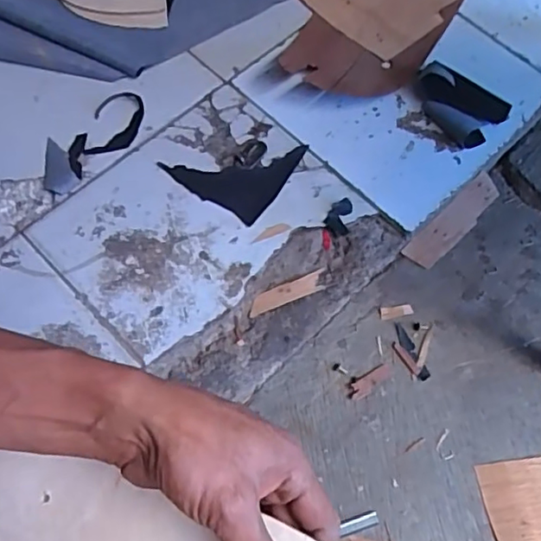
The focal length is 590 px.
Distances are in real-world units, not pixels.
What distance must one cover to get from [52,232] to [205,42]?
0.307m

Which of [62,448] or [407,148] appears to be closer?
[62,448]

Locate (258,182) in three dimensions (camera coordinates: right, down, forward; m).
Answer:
(-0.012, -0.099, 0.665)

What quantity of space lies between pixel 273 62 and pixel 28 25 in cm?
30.5

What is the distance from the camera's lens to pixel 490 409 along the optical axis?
56.8cm

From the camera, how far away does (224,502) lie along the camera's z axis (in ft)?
0.936

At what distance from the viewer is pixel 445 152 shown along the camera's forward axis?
0.679 metres

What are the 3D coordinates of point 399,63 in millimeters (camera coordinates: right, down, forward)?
(162, -259, 729)

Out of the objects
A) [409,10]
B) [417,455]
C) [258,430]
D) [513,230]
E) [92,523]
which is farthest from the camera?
[409,10]

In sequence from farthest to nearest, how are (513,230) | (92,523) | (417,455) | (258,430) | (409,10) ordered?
1. (409,10)
2. (513,230)
3. (417,455)
4. (92,523)
5. (258,430)

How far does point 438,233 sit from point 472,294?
0.254 ft

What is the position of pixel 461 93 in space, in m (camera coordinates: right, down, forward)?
(0.226, -0.210, 0.686)

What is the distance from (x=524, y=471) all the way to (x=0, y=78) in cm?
72.3

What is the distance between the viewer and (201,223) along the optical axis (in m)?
0.644

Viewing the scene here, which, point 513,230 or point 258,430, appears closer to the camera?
point 258,430

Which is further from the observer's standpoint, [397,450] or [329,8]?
[329,8]

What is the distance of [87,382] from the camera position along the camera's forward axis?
311mm

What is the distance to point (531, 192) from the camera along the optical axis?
672 mm

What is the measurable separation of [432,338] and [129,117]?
42.7 cm

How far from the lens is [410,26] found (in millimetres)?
747

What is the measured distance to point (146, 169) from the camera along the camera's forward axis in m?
0.674

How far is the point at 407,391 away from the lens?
580 mm

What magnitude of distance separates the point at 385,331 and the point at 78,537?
0.352 metres
